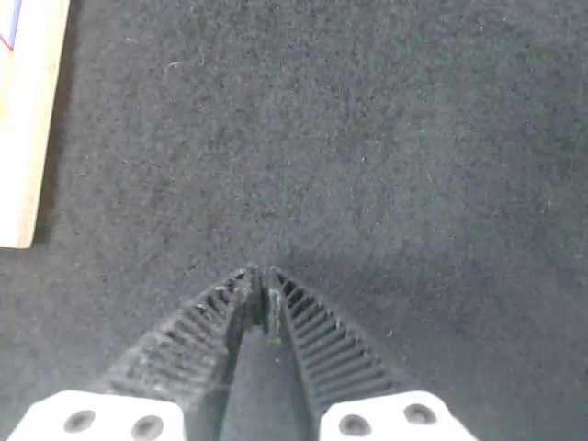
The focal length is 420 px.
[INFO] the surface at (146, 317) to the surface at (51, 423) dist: 7 cm.
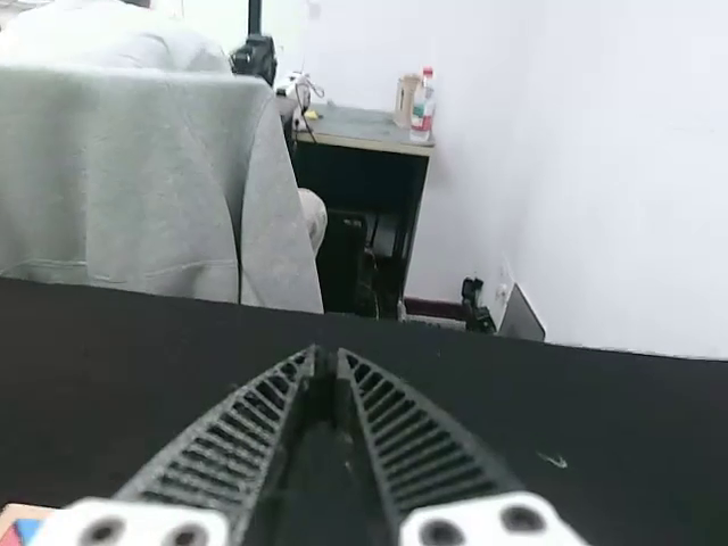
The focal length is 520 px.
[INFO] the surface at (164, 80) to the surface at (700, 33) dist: 94 cm.
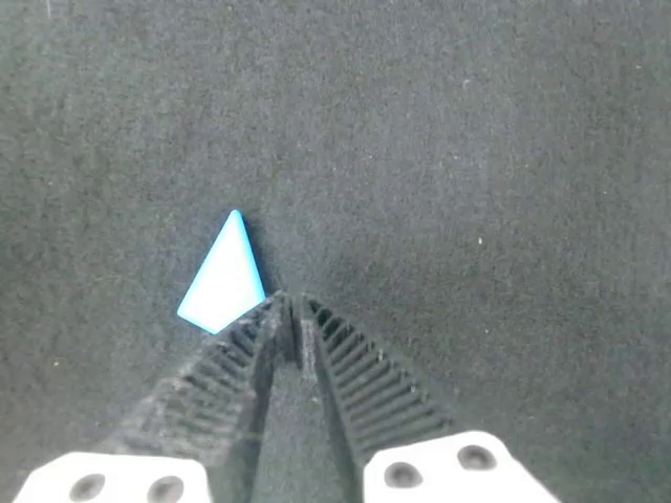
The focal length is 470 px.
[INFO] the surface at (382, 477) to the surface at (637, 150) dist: 14 cm.
